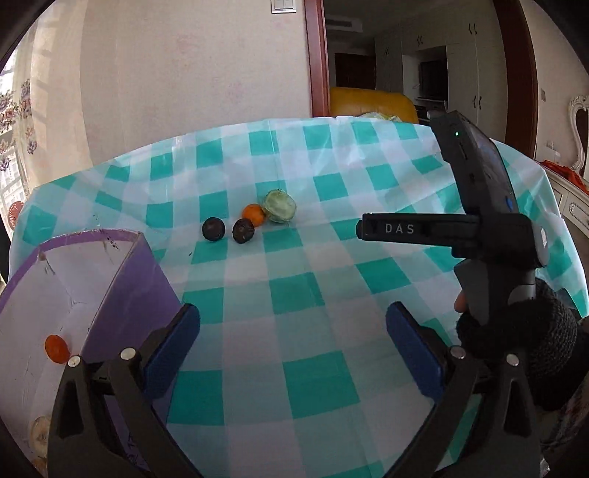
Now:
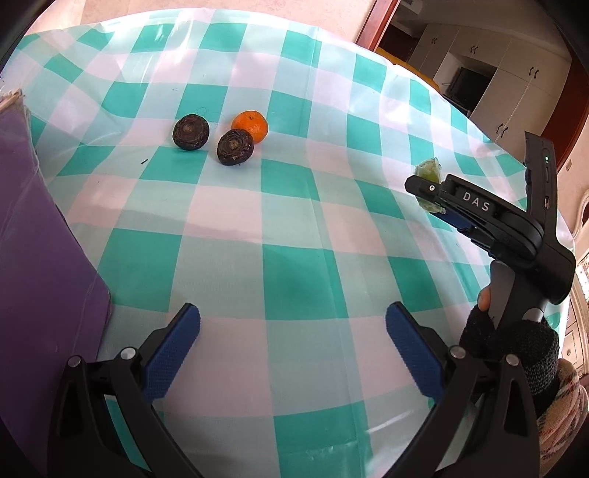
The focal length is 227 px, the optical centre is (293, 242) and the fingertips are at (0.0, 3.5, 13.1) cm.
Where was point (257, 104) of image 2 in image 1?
[249, 196]
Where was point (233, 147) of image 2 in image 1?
[241, 231]
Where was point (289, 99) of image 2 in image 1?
[268, 184]
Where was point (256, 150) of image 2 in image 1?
[257, 228]
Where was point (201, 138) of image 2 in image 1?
[221, 231]
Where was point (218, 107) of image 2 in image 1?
[225, 207]
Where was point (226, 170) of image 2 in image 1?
[242, 245]
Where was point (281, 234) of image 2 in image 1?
[279, 271]
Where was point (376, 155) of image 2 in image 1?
[344, 197]
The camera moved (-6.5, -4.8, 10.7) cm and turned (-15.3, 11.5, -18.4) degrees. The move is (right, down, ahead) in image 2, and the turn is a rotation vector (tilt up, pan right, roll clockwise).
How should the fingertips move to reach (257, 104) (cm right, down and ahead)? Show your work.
Same point in image 1: (249, 196)
Lens distortion: too large to triangulate
Estimated depth ≈ 24.5 cm
Right of the camera ≈ -4.6 cm
Down from the camera ≈ -17.2 cm
From the fingertips = (right, down, depth) − fingertips = (-4.6, -17.2, 24.5) − (0.0, 3.5, 13.1) = (-4.6, -20.7, 11.4) cm
Between the fingers? no
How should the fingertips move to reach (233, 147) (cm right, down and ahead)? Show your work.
Same point in image 1: (241, 231)
Lens distortion: too large to triangulate
Estimated depth ≈ 19.8 cm
Right of the camera ≈ -5.7 cm
Down from the camera ≈ -9.0 cm
From the fingertips = (right, down, depth) − fingertips = (-5.7, -9.0, 19.8) − (0.0, 3.5, 13.1) = (-5.7, -12.5, 6.7) cm
Between the fingers? no
